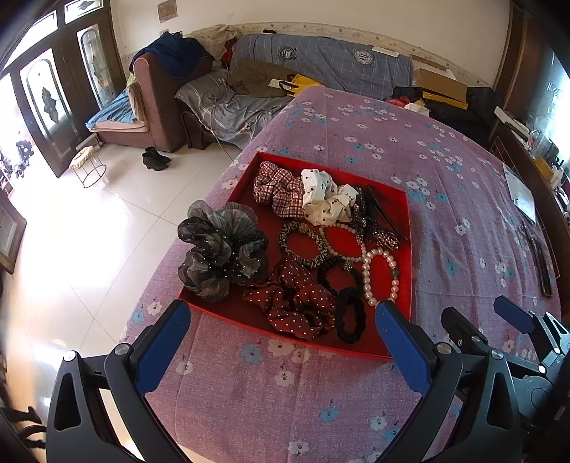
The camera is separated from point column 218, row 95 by 51 in.
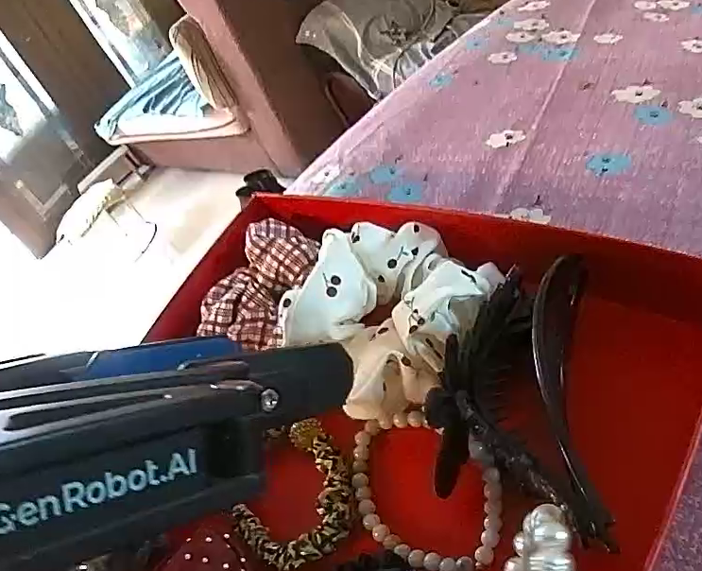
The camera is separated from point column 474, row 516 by 7 in.
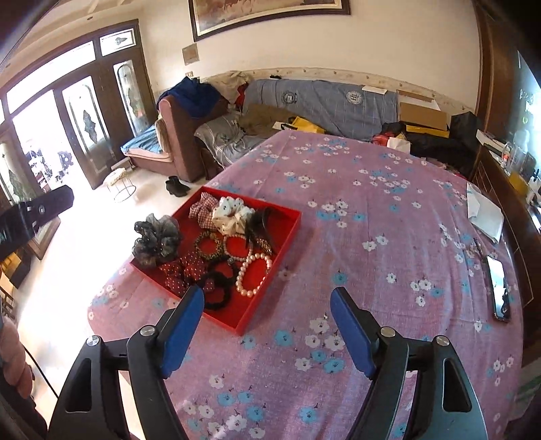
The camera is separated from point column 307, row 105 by 59 in.
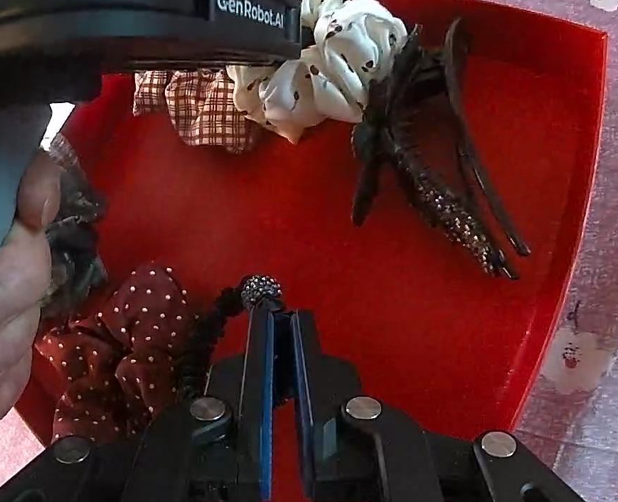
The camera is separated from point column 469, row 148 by 5 in.
